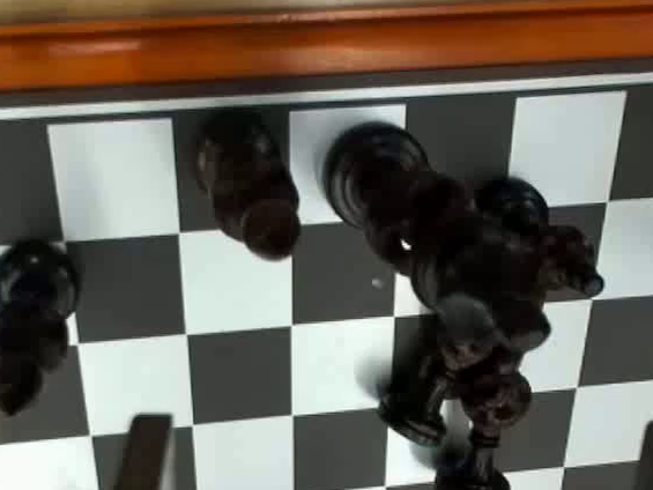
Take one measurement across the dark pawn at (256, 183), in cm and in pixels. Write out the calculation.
Real size ≈ 2.3 cm
Edges: (211, 203), (286, 170)
Size in the image = √((286 − 211)² + (203 − 170)²) = 82 px
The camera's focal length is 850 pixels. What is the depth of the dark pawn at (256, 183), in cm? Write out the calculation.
Depth = focal length × real size / size in the image = 850 × 2.3 / 82 = 23.8 cm
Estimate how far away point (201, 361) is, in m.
0.32
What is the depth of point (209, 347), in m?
0.32
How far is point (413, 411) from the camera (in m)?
0.32
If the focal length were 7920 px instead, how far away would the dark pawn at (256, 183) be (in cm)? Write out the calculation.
Depth = focal length × real size / size in the image = 7920 × 2.3 / 82 = 222.1 cm
